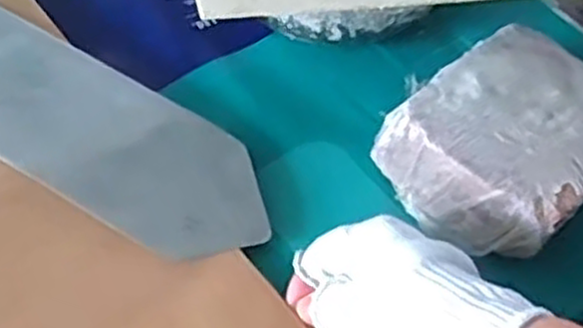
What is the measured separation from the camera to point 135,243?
465 millimetres

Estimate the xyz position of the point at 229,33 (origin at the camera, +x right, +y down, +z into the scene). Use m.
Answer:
(-0.046, -0.098, 0.582)

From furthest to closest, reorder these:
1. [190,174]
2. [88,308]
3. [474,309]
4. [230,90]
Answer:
[230,90], [190,174], [88,308], [474,309]

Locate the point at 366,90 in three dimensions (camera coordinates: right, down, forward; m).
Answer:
(0.053, -0.054, 0.577)

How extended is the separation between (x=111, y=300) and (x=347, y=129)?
20.7cm

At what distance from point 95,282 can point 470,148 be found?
0.775 ft

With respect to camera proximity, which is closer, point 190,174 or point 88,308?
point 88,308

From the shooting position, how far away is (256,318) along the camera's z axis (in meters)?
0.46

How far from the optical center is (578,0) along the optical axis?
66.81 inches

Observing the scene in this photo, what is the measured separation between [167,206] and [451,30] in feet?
0.94

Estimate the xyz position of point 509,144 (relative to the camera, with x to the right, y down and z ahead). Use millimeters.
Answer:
(131, -13, 495)

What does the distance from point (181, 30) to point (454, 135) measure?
0.21 m

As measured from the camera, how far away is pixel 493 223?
1.601 ft

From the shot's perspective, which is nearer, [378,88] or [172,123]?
[172,123]

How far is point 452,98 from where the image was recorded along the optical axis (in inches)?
20.19

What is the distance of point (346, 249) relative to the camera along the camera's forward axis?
0.45 metres

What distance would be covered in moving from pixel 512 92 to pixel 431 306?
0.606 feet

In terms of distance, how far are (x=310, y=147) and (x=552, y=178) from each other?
0.15 meters

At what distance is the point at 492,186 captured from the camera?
476 millimetres

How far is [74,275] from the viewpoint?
1.462 feet

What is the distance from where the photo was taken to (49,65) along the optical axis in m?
0.52

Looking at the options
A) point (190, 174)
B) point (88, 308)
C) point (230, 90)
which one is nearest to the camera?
point (88, 308)
